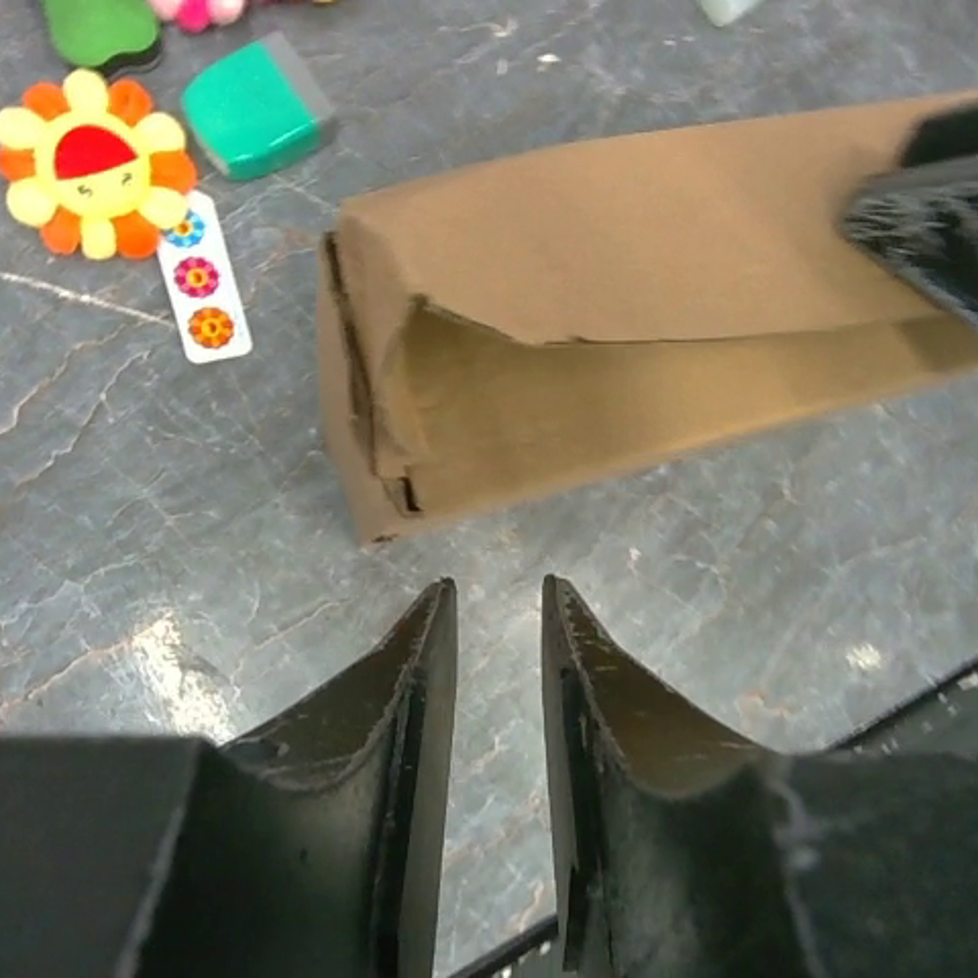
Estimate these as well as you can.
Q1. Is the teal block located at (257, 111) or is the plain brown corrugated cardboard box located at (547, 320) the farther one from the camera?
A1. teal block

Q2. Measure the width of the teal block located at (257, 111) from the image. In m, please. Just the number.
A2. 0.052

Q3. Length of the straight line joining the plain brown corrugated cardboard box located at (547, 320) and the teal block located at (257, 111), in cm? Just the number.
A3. 24.4

